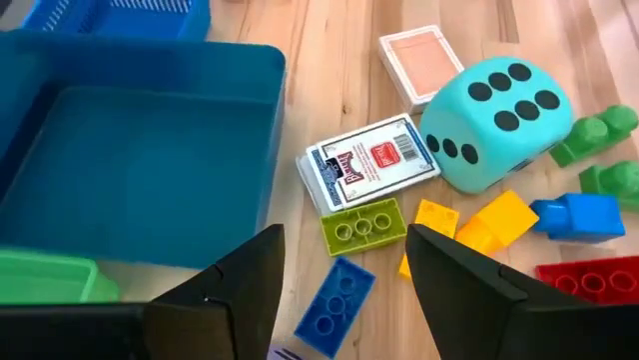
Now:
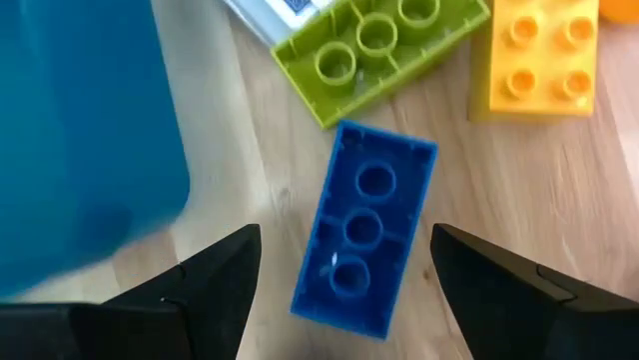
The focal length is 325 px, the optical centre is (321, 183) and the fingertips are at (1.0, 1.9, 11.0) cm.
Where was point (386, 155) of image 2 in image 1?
[354, 274]
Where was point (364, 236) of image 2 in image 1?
[335, 309]
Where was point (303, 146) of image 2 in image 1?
[317, 260]
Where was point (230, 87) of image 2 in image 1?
[293, 222]
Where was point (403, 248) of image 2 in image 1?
[350, 319]
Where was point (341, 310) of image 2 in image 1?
[316, 340]
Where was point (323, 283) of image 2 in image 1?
[312, 325]
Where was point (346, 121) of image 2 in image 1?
[341, 256]
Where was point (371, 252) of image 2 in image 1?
[337, 316]
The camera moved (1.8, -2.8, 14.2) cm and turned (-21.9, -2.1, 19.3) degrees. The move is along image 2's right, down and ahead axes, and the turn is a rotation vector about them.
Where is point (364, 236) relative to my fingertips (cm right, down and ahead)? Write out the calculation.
In image 1: (335, 309)
Lens distortion: small
Corrected for the turn = (335, 309) rotated by (21.9, 2.1, -19.3) degrees = (364, 169)
Parallax in y = 169 − 236 = -67 px
Pixels from centre = 169 − 183 = -14 px
Depth = (focal length × move down − pixels from centre × move ahead) ÷ parallax = (325 × (-2.8) − (-14) × 14.2) ÷ (-67) = (-910 − (-198.8)) ÷ (-67) = -711.2 ÷ (-67) = 10.6 cm
Right of the camera = (x − centre x) × depth ÷ focal length = (364 − 321) × 10.6 ÷ 325 = 1.4 cm
Down from the camera = (y − centre y) × depth ÷ focal length = (236 − 183) × 10.6 ÷ 325 = 1.7 cm
From the fingertips = (right, down, depth) − fingertips = (1.4, 1.7, 10.6) − (1.0, 1.9, 11.0) = (0.4, -0.2, -0.4) cm
Between the fingers? yes
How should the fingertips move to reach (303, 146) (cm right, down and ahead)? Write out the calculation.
In image 1: (317, 260)
Lens distortion: small, but the point shifts too little to triangulate reliably
Depth by eye ≈ 12.7 cm
Right of the camera = (x − centre x) × depth ÷ focal length = (303 − 321) × 12.7 ÷ 325 = -0.7 cm
Down from the camera = (y − centre y) × depth ÷ focal length = (146 − 183) × 12.7 ÷ 325 = -1.4 cm
From the fingertips = (right, down, depth) − fingertips = (-0.7, -1.4, 12.7) − (1.0, 1.9, 11.0) = (-1.7, -3.3, 1.7) cm
Between the fingers? no
